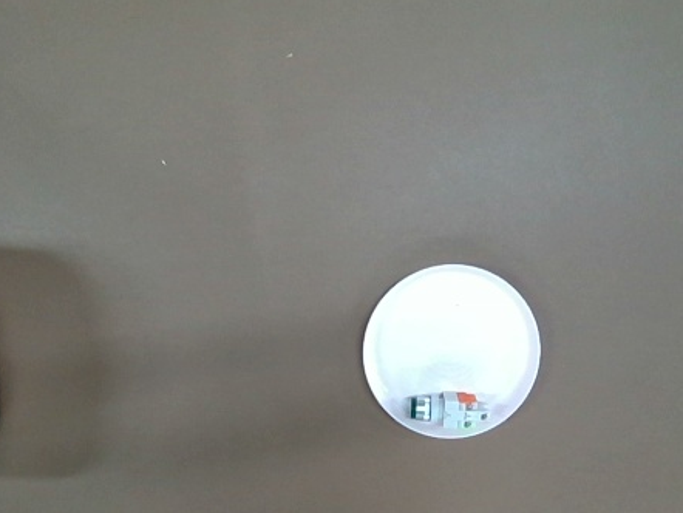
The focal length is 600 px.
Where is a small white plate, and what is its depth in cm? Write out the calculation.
Position in the image: (455, 328)
Opposite edges: (389, 414), (513, 289)
Size in pixels = √((513 - 389)² + (414 - 289)²) = 176 px
Actual size ≈ 18.5 cm
Distance = focal length × actual size / size in pixels = 600 × 18.5 / 176 = 63.1 cm
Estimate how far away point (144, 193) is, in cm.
61.9
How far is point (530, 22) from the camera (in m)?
0.583
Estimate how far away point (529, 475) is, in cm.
66.5
